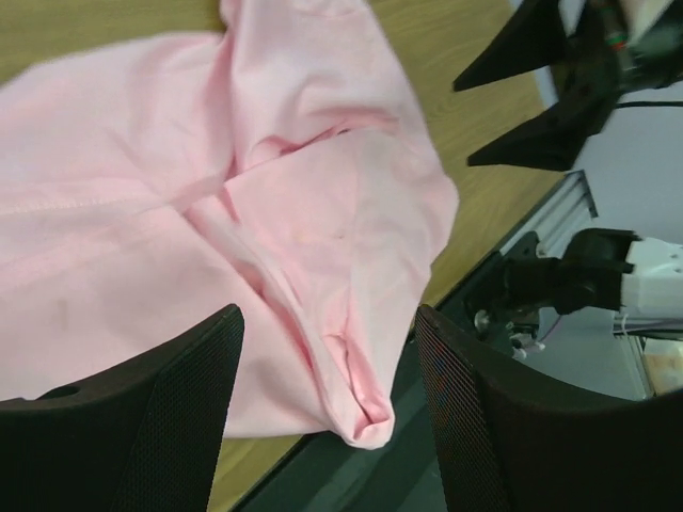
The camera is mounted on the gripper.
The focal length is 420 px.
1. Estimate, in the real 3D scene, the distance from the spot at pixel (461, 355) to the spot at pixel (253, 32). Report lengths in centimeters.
Roughly 34.8 cm.
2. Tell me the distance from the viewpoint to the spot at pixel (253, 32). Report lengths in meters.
Roughly 0.349 m.
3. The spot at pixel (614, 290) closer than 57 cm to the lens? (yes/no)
Yes.
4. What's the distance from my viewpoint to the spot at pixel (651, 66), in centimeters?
Roughly 25.8 cm.
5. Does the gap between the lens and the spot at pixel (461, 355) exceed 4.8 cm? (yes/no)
Yes.
